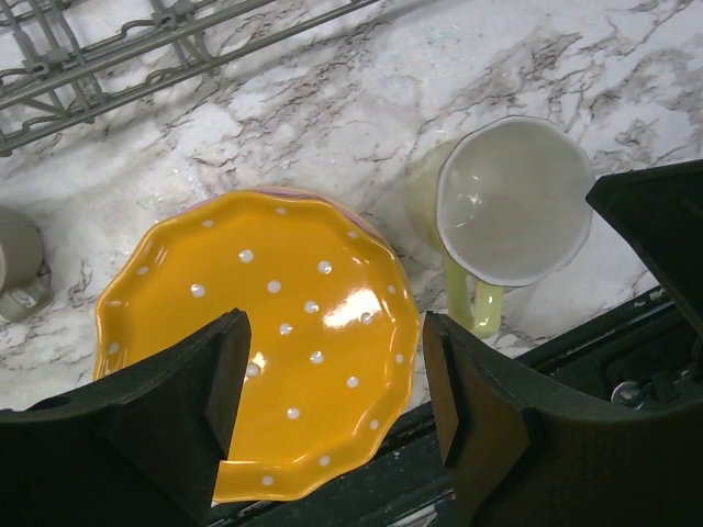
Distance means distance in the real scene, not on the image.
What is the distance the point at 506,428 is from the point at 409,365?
0.708 ft

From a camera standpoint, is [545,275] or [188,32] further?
[188,32]

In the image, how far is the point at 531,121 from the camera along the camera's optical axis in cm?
20.1

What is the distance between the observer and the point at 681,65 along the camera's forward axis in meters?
0.32

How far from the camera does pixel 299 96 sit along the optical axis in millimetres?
296

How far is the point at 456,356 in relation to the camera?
0.347 feet

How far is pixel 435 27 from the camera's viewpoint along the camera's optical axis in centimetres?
29.7

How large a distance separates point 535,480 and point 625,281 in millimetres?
348

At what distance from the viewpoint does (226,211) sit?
25.1 centimetres

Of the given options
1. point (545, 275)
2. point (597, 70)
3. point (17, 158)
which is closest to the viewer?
point (545, 275)

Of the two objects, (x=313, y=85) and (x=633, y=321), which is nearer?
(x=313, y=85)

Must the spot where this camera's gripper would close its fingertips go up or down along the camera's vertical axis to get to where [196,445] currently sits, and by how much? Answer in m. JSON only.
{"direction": "down", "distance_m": 0.022}

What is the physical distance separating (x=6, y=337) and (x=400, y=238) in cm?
29.4

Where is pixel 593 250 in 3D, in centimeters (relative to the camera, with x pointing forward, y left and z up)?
(34.0, -19.0, 1.4)

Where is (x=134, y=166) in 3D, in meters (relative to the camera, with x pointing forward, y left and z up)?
(0.293, 0.151, 0.070)

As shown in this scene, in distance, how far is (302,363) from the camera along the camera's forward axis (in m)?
0.28

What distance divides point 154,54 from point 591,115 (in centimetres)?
31.3

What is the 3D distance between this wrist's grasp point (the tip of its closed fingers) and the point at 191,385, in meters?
0.06

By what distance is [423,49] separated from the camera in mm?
299

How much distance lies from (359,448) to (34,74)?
12.53 inches

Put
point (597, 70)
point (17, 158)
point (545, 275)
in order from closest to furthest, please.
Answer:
point (545, 275) < point (17, 158) < point (597, 70)

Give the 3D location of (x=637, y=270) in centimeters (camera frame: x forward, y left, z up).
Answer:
(34.8, -23.1, -0.1)

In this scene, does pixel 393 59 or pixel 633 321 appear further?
pixel 633 321

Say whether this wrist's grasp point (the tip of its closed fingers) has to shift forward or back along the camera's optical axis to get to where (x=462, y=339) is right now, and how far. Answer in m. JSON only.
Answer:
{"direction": "back", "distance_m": 0.038}

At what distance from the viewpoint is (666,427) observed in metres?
0.04

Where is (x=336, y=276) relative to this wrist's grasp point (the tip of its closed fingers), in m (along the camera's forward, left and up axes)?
(0.123, 0.005, 0.014)

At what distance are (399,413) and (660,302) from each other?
249mm
